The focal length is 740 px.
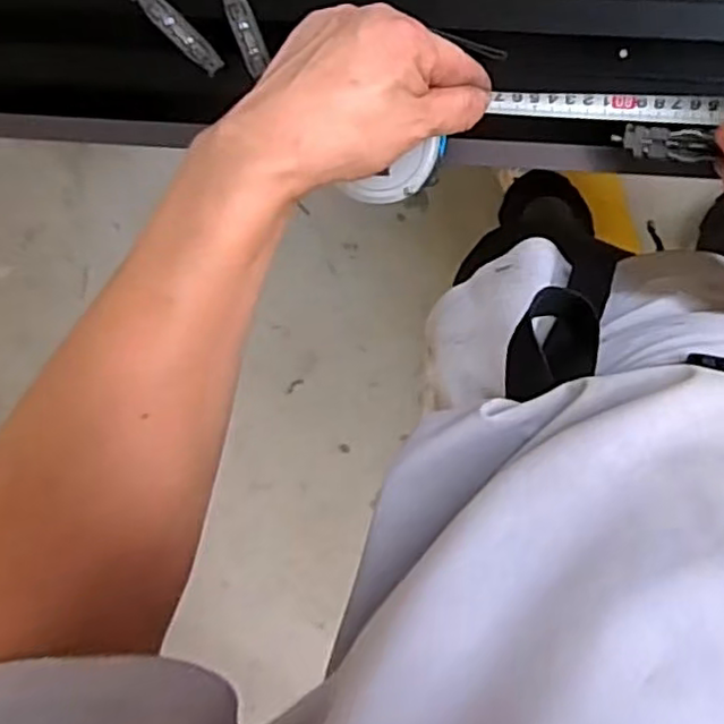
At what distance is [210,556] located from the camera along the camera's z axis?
1.693m

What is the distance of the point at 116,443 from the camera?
0.332 meters

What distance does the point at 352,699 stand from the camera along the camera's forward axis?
26.2 centimetres

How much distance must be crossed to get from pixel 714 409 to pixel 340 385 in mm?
1335

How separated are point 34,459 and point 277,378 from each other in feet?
4.209

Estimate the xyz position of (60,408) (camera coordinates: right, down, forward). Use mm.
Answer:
(-113, 10, 339)

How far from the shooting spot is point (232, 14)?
1.400 feet

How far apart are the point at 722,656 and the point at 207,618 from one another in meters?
1.561

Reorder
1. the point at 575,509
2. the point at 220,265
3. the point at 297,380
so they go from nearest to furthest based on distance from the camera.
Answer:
1. the point at 575,509
2. the point at 220,265
3. the point at 297,380

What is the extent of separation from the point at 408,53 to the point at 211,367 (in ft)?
0.543

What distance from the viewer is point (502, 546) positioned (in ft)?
0.939

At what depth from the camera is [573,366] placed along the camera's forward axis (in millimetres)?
348

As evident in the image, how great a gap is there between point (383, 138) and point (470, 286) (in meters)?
0.182

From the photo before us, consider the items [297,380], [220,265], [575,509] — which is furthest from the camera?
[297,380]

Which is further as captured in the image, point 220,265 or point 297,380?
point 297,380

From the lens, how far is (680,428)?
0.970 ft

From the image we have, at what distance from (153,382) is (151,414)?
12 mm

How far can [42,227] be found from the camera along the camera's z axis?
5.320 ft

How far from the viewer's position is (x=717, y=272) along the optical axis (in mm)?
447

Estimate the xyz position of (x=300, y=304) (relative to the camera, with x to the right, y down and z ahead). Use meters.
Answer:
(-0.105, -0.133, 1.532)

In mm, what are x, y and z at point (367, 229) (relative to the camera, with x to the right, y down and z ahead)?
(19, -265, 1433)

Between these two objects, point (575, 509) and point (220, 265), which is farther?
point (220, 265)
